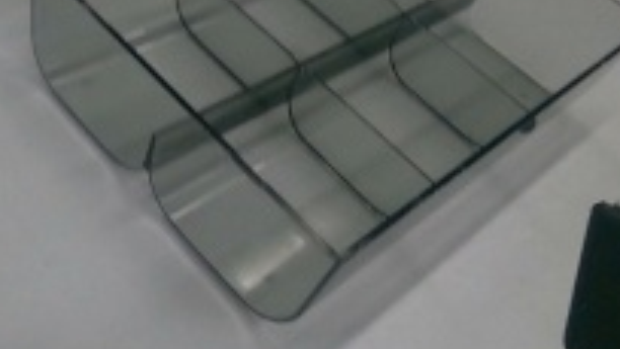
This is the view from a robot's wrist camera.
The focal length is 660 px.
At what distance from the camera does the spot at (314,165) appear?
Around 22.6 cm.
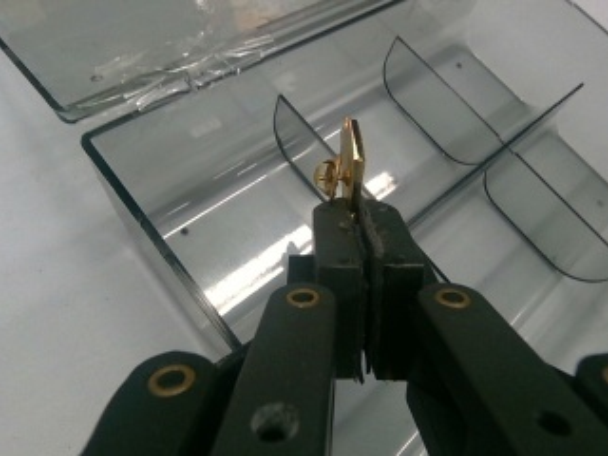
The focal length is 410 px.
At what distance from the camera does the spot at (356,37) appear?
Around 14.3 cm.
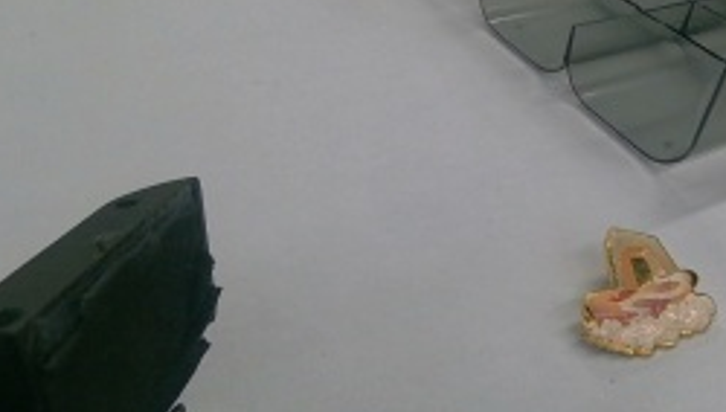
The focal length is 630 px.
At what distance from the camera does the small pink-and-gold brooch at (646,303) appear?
Around 14.9 cm.
